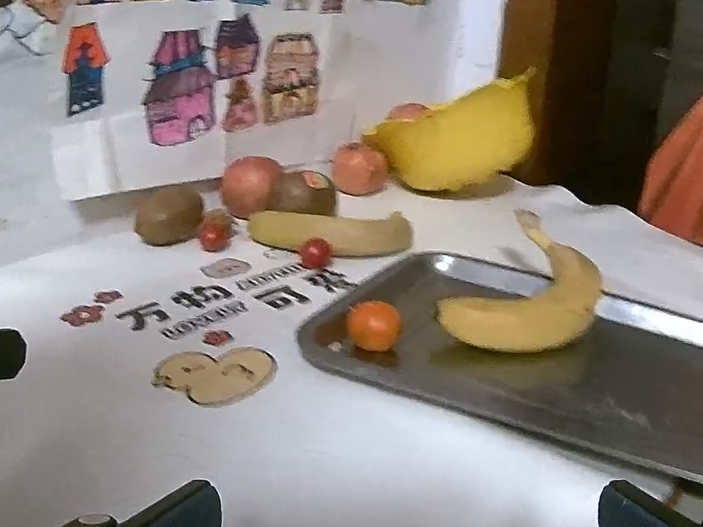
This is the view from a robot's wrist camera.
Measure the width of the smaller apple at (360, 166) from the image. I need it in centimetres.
6.4 centimetres
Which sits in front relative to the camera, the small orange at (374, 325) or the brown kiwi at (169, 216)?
The small orange
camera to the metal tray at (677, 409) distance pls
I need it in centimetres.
32.7 centimetres
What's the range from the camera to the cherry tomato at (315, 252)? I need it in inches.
17.8 inches
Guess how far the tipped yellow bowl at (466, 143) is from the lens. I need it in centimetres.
60.1 centimetres
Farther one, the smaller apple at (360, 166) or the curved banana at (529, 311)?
The smaller apple
